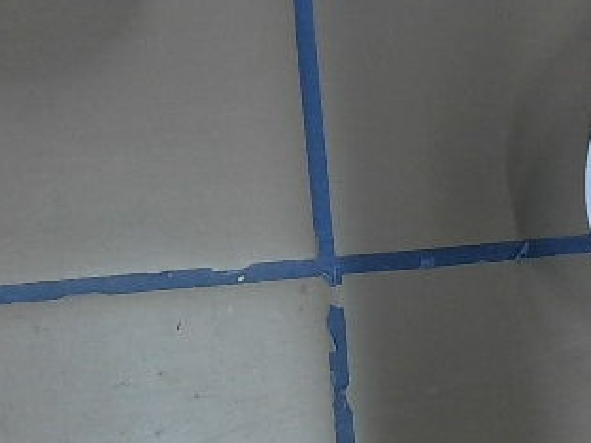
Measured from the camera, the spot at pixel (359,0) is 47 centimetres away.
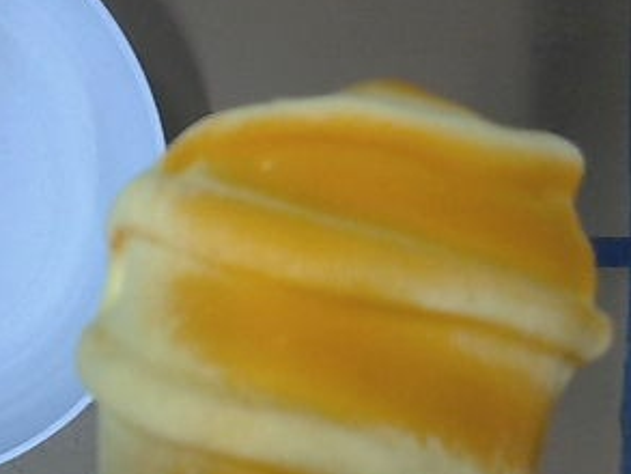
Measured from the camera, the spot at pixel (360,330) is 13 centimetres away.
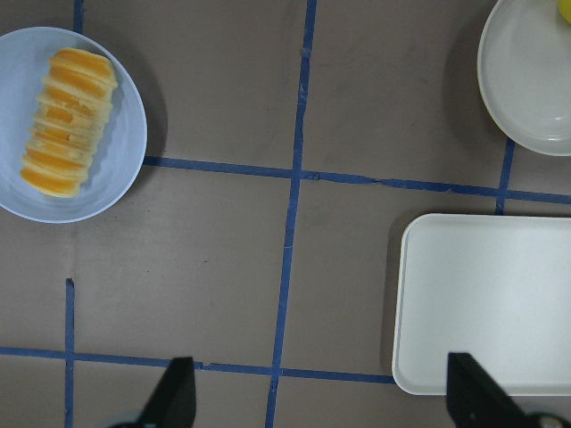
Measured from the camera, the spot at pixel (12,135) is 45 centimetres away.
